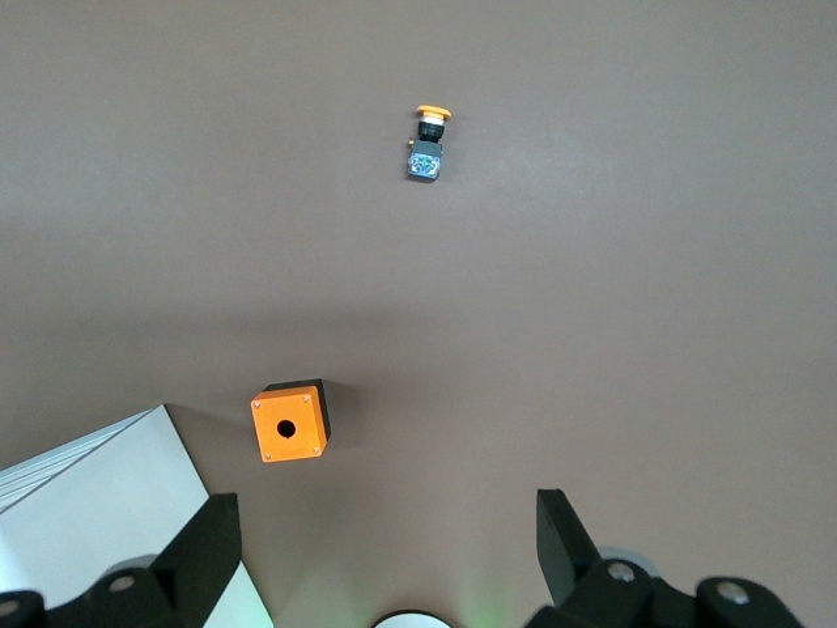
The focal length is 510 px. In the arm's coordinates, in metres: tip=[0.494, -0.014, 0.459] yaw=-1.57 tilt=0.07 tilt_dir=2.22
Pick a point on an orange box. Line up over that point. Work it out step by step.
Orange box: at (289, 411)
Going straight down, the gripper lands at: (428, 306)
Error right in the image ≈ -0.159 m
Error up in the image ≈ -0.112 m
Image right, in the arm's axes = (cos(yaw), sin(yaw)) = (cos(-1.57), sin(-1.57)) = (0.001, -1.000)
Image up, in the arm's axes = (-sin(yaw), cos(yaw)) = (1.000, 0.001)
Move = error right · image right + error up · image up = -0.159 · (0.001, -1.000) + (-0.112) · (1.000, 0.001) = (-0.112, 0.159) m
Target = tip + move = (0.494, -0.014) + (-0.112, 0.159) = (0.382, 0.145) m
Length of the move = √((-0.112)² + 0.159²) = 0.194 m
Already lined up (within 0.02 m)? 0.194 ≥ 0.02, so no
